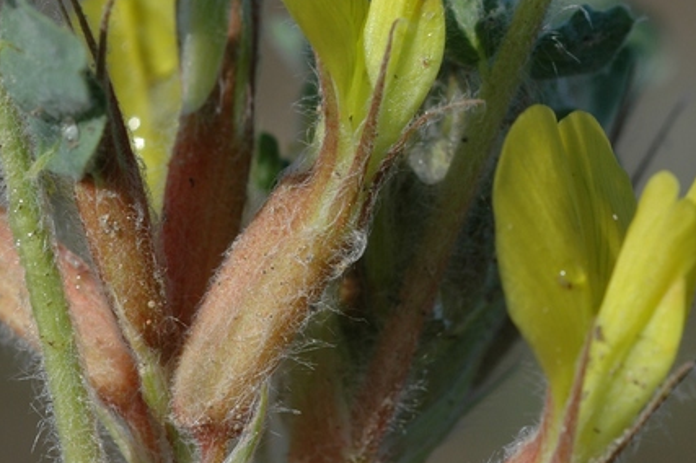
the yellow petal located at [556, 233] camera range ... 7.1 centimeters
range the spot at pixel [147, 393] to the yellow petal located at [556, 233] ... 1.8 centimeters
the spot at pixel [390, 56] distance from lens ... 7.5 centimeters
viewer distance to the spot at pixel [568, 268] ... 7.2 centimeters
